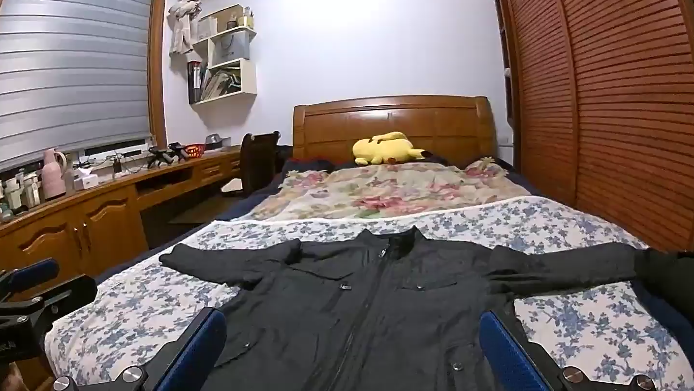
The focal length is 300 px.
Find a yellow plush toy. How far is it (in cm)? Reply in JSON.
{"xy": [391, 147], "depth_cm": 182.4}
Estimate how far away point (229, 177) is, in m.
1.992
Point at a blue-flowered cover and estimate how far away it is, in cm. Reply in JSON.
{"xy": [146, 315], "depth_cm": 41.8}
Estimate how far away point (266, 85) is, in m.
2.075
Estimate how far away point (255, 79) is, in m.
2.053
